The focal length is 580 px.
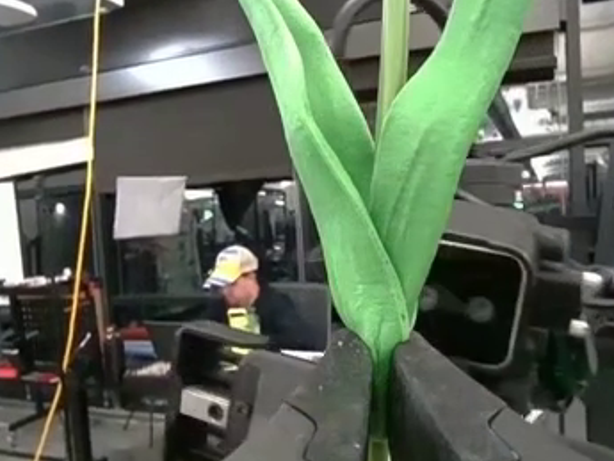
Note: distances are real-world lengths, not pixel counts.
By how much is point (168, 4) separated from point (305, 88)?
4.07 metres

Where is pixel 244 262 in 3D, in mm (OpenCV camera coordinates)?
(-303, 159, 2837)

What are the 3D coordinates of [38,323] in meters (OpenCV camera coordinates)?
(-1.089, 0.378, 2.356)

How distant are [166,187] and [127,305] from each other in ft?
3.35

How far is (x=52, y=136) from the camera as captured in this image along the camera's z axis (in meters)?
4.13

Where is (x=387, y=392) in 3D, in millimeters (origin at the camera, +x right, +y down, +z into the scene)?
(11, 22, 77)

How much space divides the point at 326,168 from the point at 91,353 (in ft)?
7.95

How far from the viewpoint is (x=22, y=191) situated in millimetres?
3892

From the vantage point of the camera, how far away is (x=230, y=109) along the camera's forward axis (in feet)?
11.97

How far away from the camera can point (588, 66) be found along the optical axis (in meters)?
3.30

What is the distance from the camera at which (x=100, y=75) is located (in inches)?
155.17

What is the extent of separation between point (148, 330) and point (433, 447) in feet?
8.82

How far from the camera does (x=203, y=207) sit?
3764 mm

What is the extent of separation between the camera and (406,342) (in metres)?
0.10

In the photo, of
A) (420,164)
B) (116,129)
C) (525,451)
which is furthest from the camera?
(116,129)

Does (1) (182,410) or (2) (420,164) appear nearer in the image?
(2) (420,164)

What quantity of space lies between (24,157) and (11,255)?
76.3 centimetres

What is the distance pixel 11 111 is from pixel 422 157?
472.3cm

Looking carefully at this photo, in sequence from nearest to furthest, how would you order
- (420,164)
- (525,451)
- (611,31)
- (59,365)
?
(525,451) < (420,164) < (59,365) < (611,31)

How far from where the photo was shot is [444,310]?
0.18m

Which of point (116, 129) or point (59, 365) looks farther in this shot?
point (116, 129)

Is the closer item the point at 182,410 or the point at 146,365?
the point at 182,410

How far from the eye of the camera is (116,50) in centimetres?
398.9
